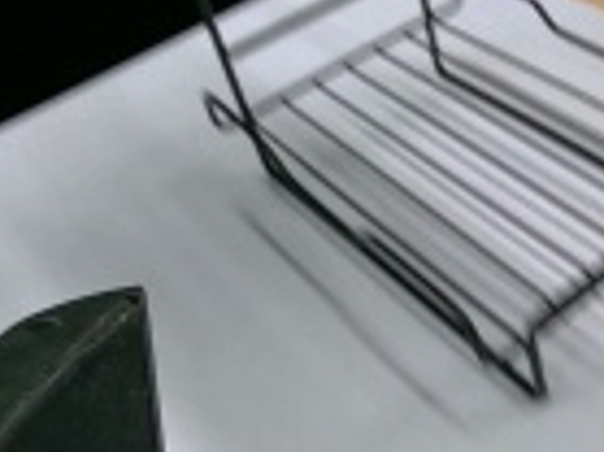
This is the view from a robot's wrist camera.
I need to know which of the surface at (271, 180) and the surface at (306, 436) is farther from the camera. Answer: The surface at (271, 180) is further.
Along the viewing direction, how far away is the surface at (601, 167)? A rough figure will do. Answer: About 404 millimeters.
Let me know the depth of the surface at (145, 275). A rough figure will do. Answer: Roughly 436 millimeters.
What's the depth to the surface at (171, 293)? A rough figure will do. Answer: It's about 421 millimeters away.
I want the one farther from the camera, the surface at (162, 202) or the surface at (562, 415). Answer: The surface at (162, 202) is farther.
